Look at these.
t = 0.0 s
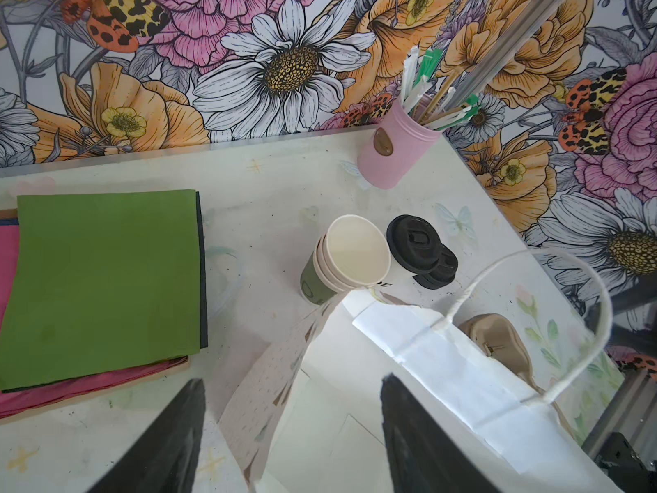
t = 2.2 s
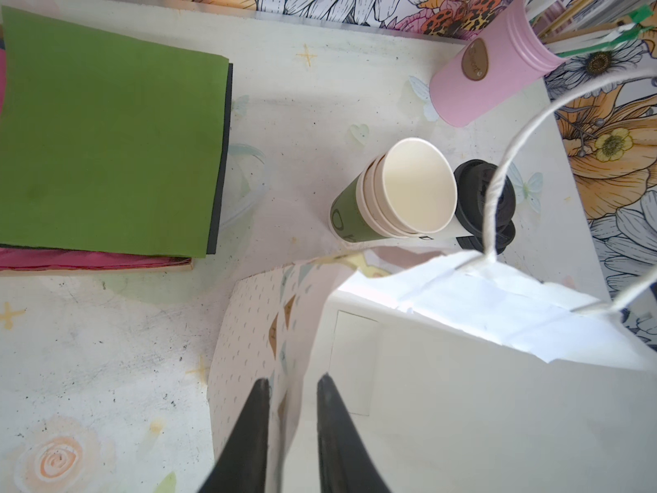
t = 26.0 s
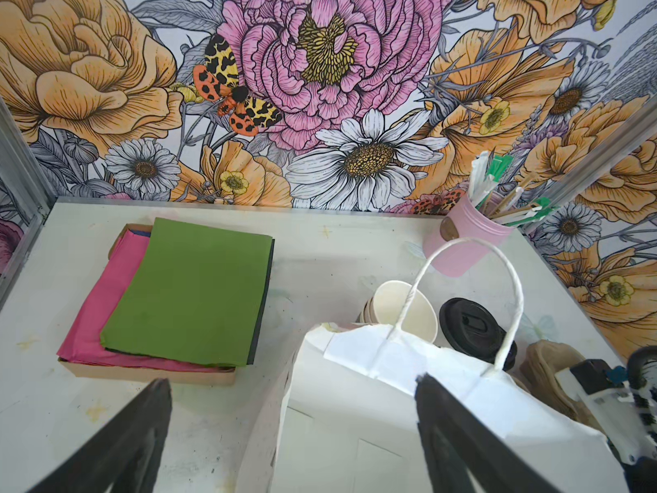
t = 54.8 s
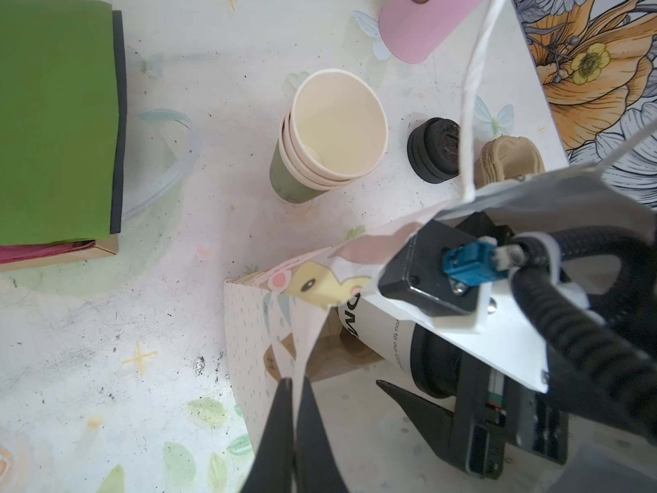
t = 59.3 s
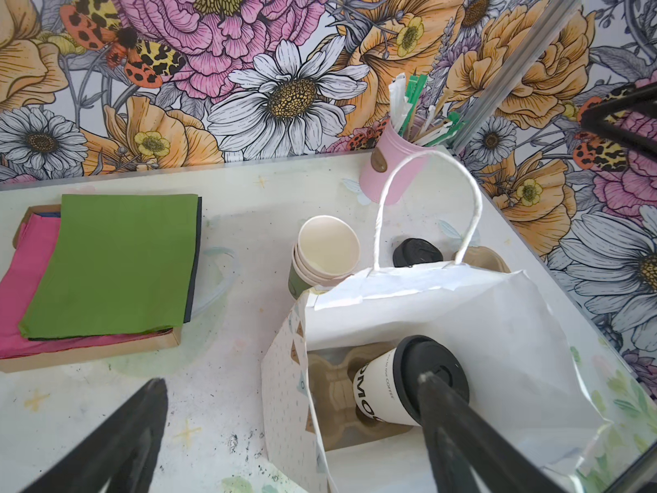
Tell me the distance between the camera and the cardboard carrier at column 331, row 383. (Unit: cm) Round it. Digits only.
39
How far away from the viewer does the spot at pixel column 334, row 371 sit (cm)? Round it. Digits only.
40
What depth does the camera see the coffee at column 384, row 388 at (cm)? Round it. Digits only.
32
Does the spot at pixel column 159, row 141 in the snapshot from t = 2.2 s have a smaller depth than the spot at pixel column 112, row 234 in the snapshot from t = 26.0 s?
yes
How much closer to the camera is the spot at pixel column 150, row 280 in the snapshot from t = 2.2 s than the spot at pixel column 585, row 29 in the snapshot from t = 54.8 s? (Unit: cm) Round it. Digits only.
31
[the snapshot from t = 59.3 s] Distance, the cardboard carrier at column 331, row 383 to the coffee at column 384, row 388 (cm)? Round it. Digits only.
9
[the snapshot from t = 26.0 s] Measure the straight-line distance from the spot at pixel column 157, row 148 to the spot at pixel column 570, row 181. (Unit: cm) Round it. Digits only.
98
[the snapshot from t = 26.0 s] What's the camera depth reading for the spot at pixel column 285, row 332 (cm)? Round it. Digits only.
46
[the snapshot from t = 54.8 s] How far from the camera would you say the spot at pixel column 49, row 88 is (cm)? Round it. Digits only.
21
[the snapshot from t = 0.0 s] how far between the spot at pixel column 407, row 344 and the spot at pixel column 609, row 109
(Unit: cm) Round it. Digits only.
75
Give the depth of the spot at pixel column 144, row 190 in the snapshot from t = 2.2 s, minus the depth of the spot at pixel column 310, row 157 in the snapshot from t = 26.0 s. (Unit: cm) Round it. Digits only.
-31
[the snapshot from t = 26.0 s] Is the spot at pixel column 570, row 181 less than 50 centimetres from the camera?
no
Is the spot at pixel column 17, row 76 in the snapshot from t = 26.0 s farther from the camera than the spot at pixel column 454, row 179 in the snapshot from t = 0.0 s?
no
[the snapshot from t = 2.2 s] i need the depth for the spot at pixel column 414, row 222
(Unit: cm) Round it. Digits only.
27
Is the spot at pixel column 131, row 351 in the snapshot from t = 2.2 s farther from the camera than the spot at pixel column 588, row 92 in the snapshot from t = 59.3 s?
no
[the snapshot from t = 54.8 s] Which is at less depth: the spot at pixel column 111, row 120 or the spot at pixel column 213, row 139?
spot at pixel column 111, row 120
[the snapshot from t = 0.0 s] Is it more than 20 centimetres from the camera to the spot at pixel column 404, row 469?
no
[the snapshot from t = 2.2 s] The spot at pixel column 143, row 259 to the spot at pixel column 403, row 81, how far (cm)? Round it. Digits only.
48
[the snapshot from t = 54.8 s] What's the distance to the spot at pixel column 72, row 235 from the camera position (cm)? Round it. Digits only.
20
